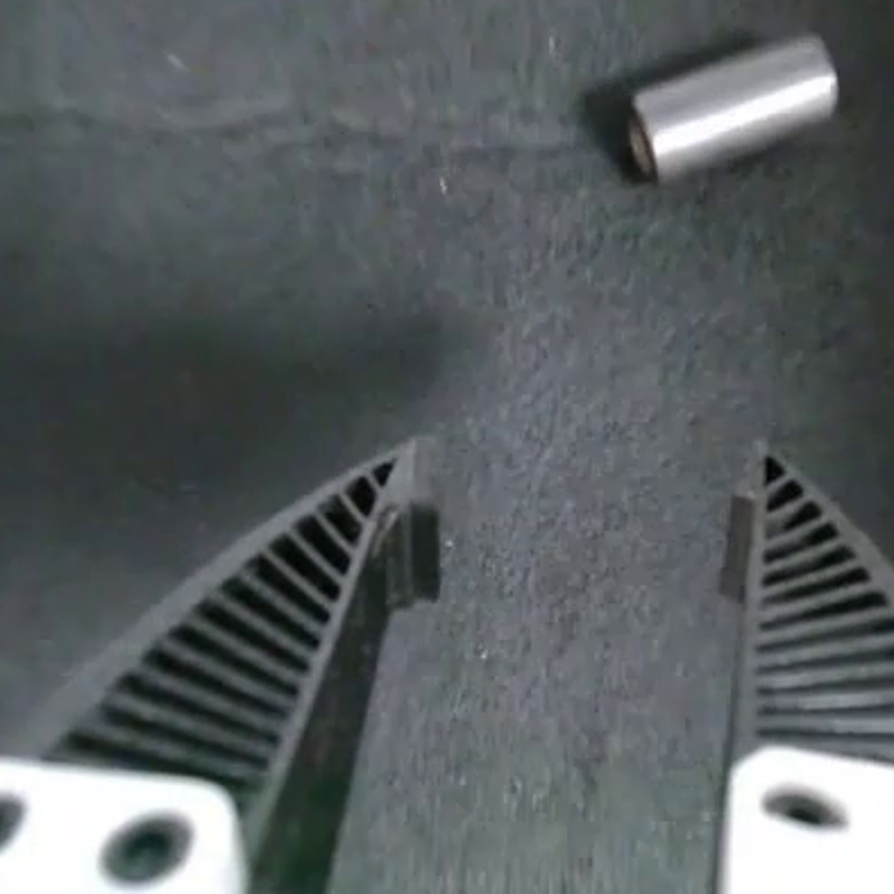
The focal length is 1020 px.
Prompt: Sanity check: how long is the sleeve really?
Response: Estimated 3.8 centimeters.

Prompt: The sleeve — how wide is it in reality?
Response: I'd estimate 1.7 centimeters.

